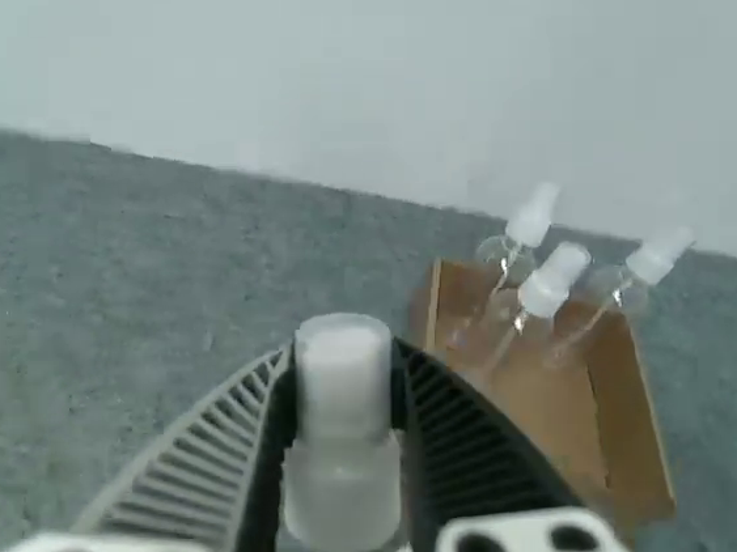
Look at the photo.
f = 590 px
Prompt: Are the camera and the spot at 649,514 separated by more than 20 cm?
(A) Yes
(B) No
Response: (A)

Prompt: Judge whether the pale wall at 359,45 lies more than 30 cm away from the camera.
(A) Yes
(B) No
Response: (A)

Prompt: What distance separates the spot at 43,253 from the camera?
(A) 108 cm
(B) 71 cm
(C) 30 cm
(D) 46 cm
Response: (D)

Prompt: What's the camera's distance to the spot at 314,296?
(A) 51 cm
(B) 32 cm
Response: (A)

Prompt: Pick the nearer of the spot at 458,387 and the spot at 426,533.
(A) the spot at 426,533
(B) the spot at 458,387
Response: (A)

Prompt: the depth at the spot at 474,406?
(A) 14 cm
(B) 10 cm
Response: (B)

